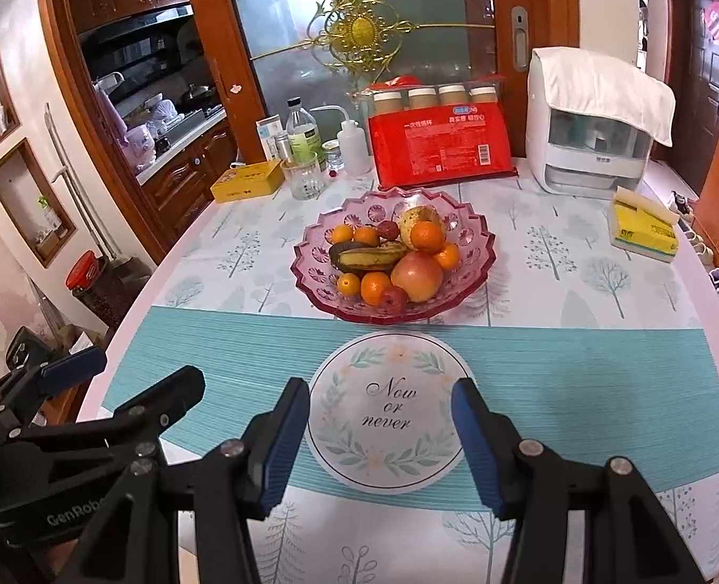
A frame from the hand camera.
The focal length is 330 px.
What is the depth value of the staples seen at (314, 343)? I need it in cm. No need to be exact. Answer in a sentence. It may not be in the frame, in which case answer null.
null
Is there a browned banana in this image?
Yes.
